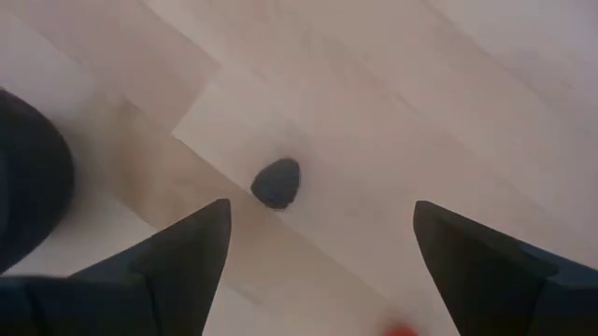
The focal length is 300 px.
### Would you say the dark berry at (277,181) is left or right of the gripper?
Left

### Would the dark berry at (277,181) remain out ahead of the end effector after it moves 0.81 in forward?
Yep

